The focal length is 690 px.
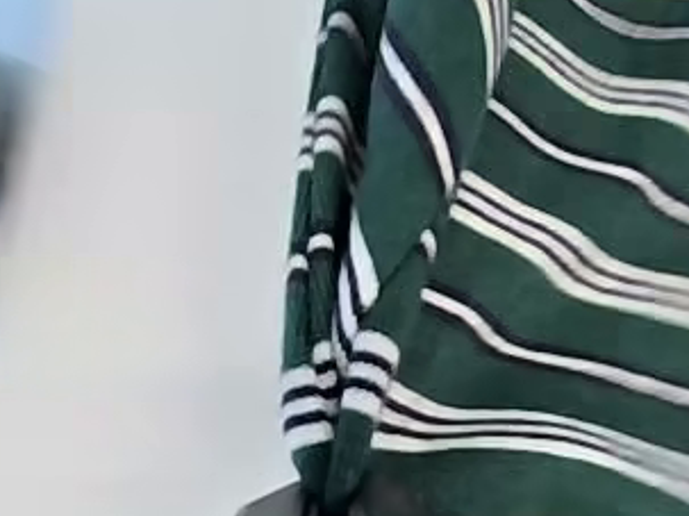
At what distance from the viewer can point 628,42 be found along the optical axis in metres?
0.195

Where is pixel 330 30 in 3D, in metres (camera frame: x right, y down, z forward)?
(-0.002, -0.033, 0.112)

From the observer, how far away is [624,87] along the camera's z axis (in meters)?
0.189

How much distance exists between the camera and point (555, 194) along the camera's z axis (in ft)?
0.573

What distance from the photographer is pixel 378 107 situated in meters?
0.099

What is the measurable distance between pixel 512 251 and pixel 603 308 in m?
0.026

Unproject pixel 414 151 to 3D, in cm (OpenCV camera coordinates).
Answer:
(0.9, -1.4, 9.6)

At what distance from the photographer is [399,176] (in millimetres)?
94

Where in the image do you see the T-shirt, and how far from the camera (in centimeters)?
(387, 232), 9.1 centimeters

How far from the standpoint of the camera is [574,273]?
16.7 cm

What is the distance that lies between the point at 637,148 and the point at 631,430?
0.073 meters

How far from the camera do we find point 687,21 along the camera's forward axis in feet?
0.650

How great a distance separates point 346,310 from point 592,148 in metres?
0.117

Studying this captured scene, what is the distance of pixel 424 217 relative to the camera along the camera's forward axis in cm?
9.4
